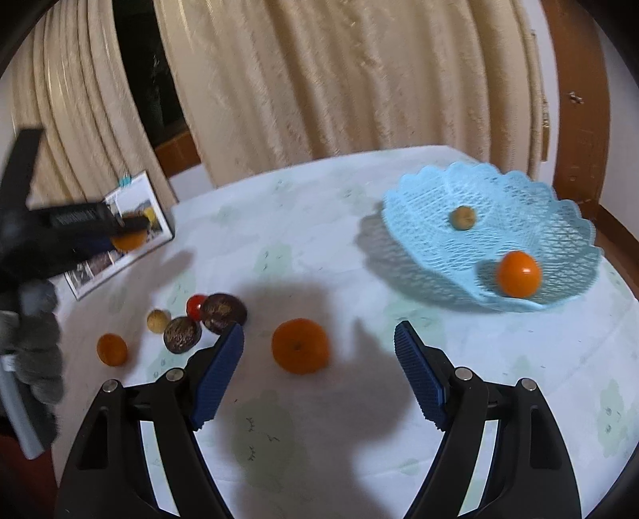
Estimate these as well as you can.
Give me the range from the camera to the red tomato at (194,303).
Depth: 21.7 centimeters.
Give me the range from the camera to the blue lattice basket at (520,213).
Depth: 20.8 centimeters.
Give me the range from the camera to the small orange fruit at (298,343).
Depth: 15.0 centimeters.
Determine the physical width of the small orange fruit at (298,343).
It measures about 3.8 centimeters.
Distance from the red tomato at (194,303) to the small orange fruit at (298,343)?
~12.7 centimeters
